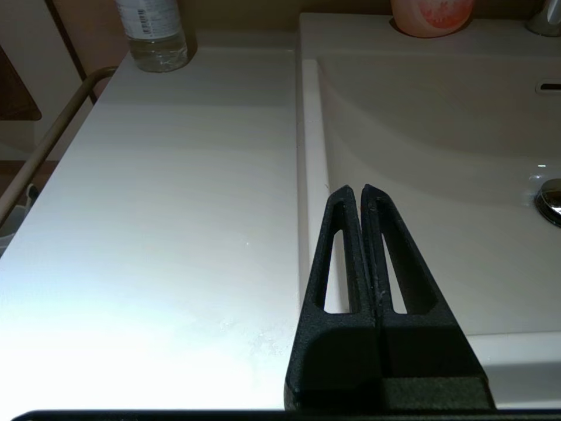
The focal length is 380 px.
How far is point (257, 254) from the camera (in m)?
0.304
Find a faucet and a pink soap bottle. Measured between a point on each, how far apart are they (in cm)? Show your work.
Faucet: at (545, 24), depth: about 45.9 cm
Pink soap bottle: at (428, 18), depth: about 42.1 cm
Offset across the image: about 15.5 cm
Depth offset = 45.9 - 42.1 = 3.8 cm
Straight-line distance = sqrt(offset across the image^2 + depth offset^2) = sqrt(15.5^2 + 3.8^2) = 16.0 cm
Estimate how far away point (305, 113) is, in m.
0.325
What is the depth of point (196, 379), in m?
0.238
